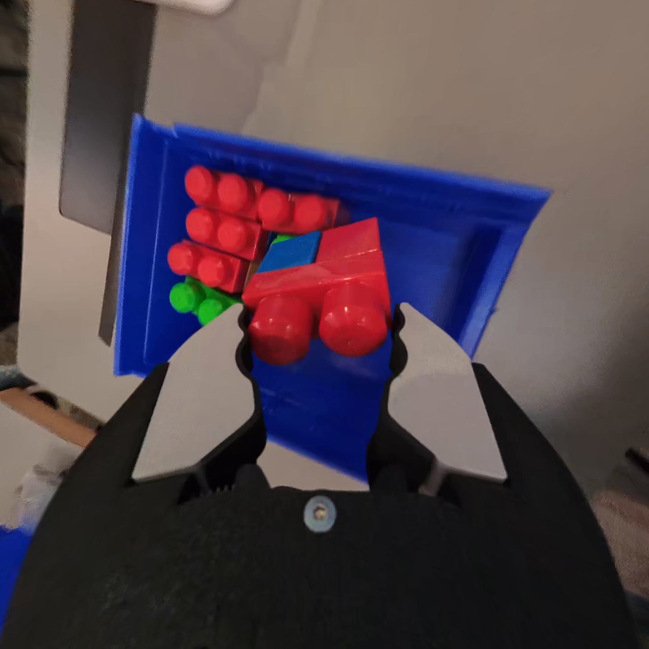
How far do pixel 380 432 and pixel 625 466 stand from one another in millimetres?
396

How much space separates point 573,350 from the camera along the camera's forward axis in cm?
24.2

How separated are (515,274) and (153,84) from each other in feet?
1.39

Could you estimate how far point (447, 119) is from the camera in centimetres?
23.6

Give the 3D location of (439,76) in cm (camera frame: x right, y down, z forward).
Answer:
(9.8, -21.1, 23.2)

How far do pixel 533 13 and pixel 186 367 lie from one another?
348mm

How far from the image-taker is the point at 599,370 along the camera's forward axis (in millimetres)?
239

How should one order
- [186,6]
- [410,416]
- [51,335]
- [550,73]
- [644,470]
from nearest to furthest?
[410,416], [550,73], [186,6], [644,470], [51,335]

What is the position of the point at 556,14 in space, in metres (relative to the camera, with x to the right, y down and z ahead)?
(0.176, -0.235, 0.206)

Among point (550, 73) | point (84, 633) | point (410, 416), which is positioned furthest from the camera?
point (550, 73)

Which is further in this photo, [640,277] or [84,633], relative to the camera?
[640,277]

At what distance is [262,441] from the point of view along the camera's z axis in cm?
7.6

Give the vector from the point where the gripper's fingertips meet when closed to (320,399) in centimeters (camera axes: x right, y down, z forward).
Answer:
(-0.3, 8.6, 13.6)

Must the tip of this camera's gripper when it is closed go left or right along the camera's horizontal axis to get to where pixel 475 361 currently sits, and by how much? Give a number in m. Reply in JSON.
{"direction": "right", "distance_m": 0.147}

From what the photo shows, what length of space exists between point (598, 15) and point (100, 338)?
23.74 inches

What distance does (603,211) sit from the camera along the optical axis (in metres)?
0.22

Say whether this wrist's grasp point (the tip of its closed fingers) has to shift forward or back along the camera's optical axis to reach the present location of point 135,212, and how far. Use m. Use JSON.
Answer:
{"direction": "forward", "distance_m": 0.077}

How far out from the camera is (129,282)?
233mm

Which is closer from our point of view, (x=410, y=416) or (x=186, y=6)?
(x=410, y=416)

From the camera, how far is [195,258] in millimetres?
240

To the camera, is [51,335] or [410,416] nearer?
[410,416]

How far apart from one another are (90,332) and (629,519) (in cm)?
139.3

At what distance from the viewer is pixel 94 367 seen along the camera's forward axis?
1.308ft

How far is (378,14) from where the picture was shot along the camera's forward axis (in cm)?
23.5

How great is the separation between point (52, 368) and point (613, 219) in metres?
0.70

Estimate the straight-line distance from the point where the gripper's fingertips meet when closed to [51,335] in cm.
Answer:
49.0

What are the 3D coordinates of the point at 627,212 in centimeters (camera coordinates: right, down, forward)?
(24.1, -8.9, 21.6)
